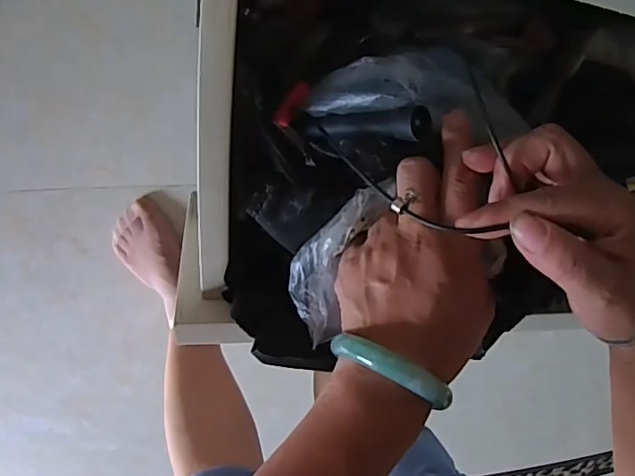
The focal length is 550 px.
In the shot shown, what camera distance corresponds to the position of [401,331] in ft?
0.851

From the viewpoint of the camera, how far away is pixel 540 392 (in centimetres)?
112.4

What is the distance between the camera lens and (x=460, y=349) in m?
0.269

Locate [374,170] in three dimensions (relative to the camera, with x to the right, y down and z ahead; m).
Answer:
(0.030, -0.036, 0.292)

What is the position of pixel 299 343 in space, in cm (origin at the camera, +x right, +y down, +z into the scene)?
(-1.0, 5.9, 30.6)

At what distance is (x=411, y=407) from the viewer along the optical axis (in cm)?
26.4

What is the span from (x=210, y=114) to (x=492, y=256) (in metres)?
0.172

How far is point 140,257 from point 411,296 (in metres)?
0.576

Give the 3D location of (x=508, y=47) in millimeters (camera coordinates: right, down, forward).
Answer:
(131, -135, 354)

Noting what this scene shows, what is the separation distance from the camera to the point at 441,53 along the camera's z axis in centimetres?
31.0

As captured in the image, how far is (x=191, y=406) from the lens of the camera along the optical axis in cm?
64.0

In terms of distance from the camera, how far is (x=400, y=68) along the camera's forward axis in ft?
0.964

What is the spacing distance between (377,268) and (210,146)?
11.7cm

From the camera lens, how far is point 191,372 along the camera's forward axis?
0.680 m

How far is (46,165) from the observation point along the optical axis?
68.4cm
